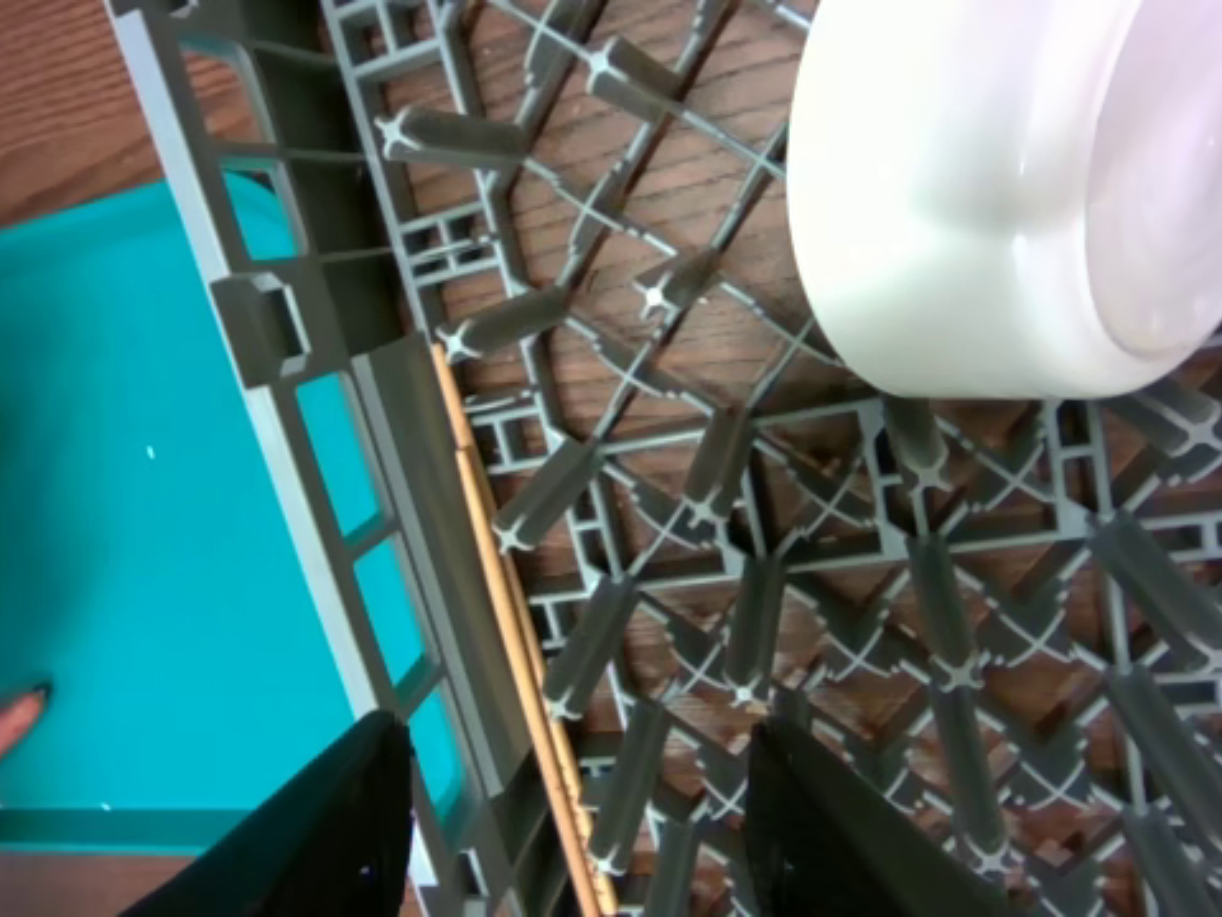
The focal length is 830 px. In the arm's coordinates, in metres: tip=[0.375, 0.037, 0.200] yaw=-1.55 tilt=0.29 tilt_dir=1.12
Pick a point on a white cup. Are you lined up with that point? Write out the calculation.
White cup: pixel (1050, 149)
Where the gripper would land: (714, 430)
Gap right in the image ≈ 0.057 m
Gap up in the image ≈ 0.070 m
Image right, in the arm's axes = (cos(yaw), sin(yaw)) = (cos(-1.55), sin(-1.55)) = (0.021, -1.000)
Image up, in the arm's axes = (-sin(yaw), cos(yaw)) = (1.000, 0.021)
Move = gap right · image right + gap up · image up = 0.057 · (0.021, -1.000) + 0.070 · (1.000, 0.021) = (0.071, -0.056) m
Goal = tip + move = (0.375, 0.037) + (0.071, -0.056) = (0.446, -0.019) m
Distance to move = √(0.071² + (-0.056)²) = 0.090 m
Lined up (within 0.02 m)? 0.090 ≥ 0.02, so no
